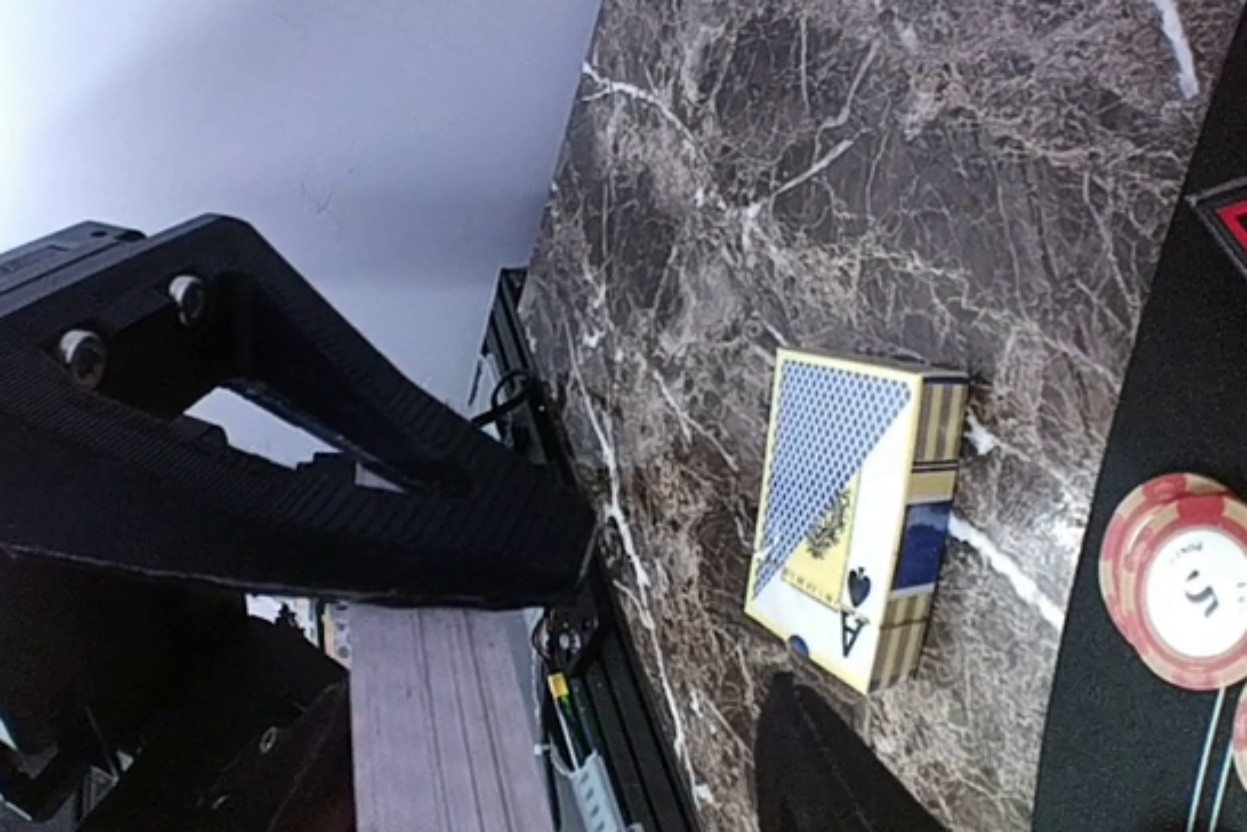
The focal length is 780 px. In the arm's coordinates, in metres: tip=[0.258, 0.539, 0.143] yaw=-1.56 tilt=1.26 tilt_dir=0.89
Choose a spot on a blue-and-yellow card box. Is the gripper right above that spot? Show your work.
Blue-and-yellow card box: pixel (859, 474)
Spot straight below the gripper: (1099, 601)
Offset right in the picture ~ -0.066 m
Offset up in the picture ~ 0.034 m
Picture right, in the arm's axes = (cos(yaw), sin(yaw)) = (cos(-1.56), sin(-1.56)) = (0.011, -1.000)
Picture up, in the arm's axes = (-sin(yaw), cos(yaw)) = (1.000, 0.011)
Move = offset right * picture right + offset up * picture up = -0.066 * (0.011, -1.000) + 0.034 * (1.000, 0.011) = (0.033, 0.066) m
Target = tip + move = (0.258, 0.539) + (0.033, 0.066) = (0.291, 0.605) m
Length of the move = sqrt(0.033**2 + 0.066**2) = 0.074 m
Lined up (within 0.02 m)? 0.074 >= 0.02, so no
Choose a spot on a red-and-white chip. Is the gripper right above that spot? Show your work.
Red-and-white chip: pixel (1200, 588)
Spot straight below the gripper: (1099, 601)
Offset right in the picture ~ 0.029 m
Offset up in the picture ~ 0.005 m
Picture right, in the arm's axes = (cos(yaw), sin(yaw)) = (cos(-1.56), sin(-1.56)) = (0.011, -1.000)
Picture up, in the arm's axes = (-sin(yaw), cos(yaw)) = (1.000, 0.011)
Move = offset right * picture right + offset up * picture up = 0.029 * (0.011, -1.000) + 0.005 * (1.000, 0.011) = (0.005, -0.029) m
Target = tip + move = (0.258, 0.539) + (0.005, -0.029) = (0.263, 0.510) m
Length of the move = sqrt(0.005**2 + (-0.029)**2) = 0.029 m
Lined up (within 0.02 m)? 0.029 >= 0.02, so no
